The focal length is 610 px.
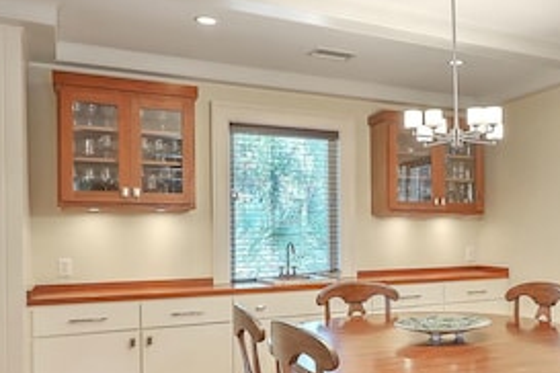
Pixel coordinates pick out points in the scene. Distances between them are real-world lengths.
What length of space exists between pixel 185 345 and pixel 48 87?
1.94 meters

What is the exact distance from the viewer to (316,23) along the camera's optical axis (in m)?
3.43

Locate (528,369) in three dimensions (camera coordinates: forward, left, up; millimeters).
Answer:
(1923, -849, -635)

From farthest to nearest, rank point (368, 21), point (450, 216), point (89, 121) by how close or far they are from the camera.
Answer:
point (450, 216) → point (89, 121) → point (368, 21)

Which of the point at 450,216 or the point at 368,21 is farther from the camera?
the point at 450,216

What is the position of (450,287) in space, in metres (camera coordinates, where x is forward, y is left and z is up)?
(4.76, -1.39, -0.83)

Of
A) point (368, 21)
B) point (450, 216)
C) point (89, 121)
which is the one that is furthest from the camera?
point (450, 216)

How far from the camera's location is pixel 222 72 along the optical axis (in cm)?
472

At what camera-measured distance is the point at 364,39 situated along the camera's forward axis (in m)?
3.83

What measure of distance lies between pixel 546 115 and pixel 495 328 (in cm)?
255

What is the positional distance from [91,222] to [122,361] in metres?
1.03

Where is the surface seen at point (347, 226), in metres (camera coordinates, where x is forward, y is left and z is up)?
(5.00, -0.57, -0.33)

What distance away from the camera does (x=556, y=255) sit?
14.5 ft

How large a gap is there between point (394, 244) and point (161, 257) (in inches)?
74.5

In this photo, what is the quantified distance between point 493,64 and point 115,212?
2.90 metres

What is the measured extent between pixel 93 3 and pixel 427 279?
292cm

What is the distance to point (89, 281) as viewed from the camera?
4574 mm

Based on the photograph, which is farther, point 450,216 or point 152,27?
point 450,216

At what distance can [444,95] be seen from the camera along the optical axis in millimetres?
5290

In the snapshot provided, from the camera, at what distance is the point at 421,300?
4.64m

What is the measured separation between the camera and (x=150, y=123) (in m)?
4.54

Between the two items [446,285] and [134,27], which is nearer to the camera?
[134,27]

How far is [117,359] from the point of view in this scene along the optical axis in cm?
406
